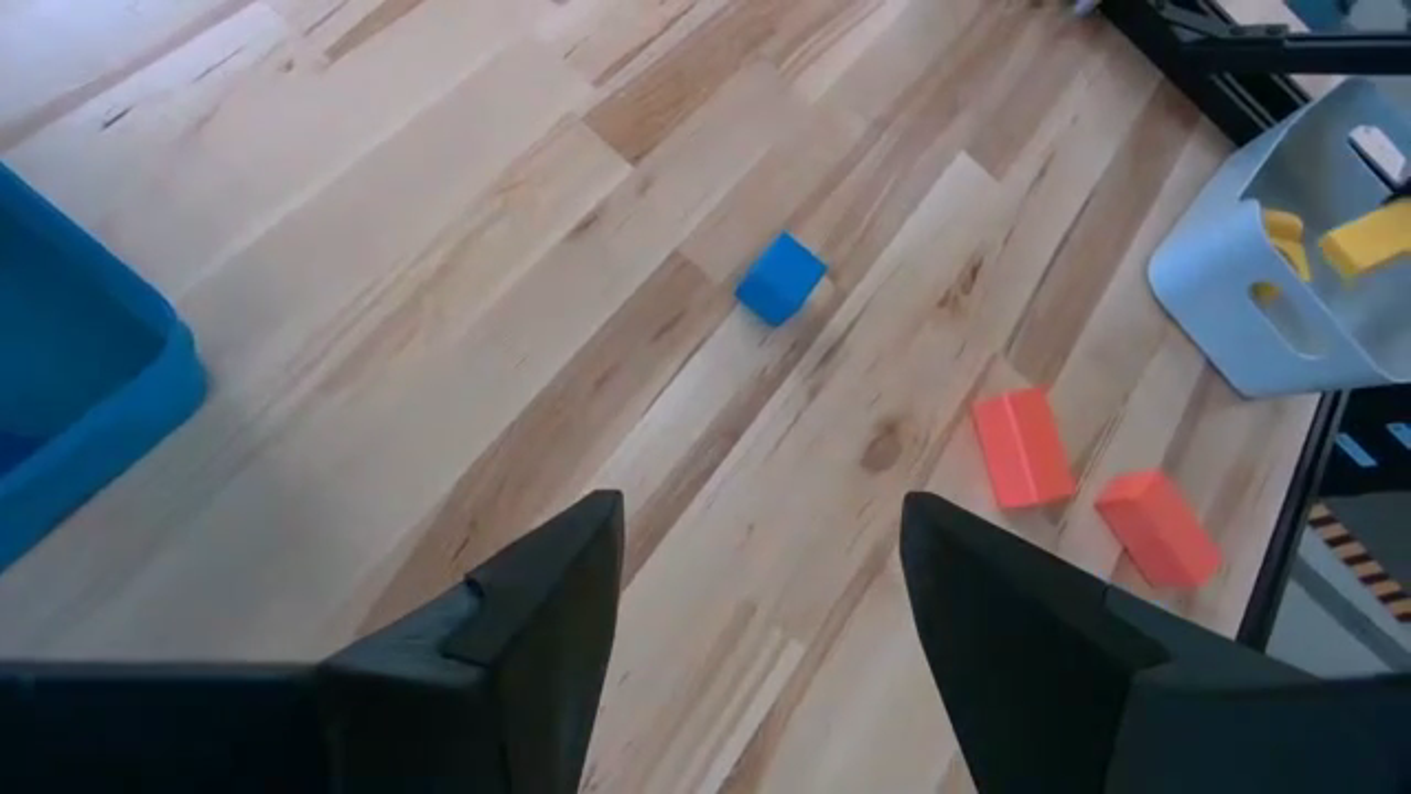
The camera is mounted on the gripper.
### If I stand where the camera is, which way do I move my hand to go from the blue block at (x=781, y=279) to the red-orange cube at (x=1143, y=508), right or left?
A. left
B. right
B.

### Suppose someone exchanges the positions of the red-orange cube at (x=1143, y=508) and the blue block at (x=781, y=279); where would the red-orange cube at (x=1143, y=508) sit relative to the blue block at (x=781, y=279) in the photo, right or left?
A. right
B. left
B.

